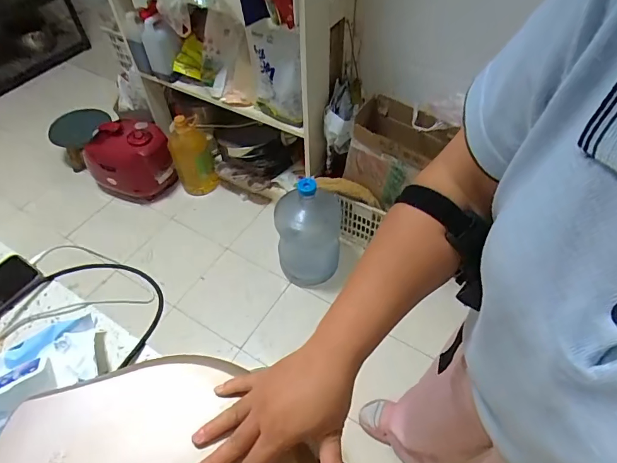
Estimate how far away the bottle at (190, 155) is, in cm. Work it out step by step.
Endpoints: (178, 115), (206, 194)
True size ≈ 38.1 cm
Apparent size = √((206 - 178)² + (194 - 115)²) = 84 px
Focal length ≈ 410 px
Depth = focal length · true size / apparent size = 410 · 38.1 / 84 = 186.0 cm
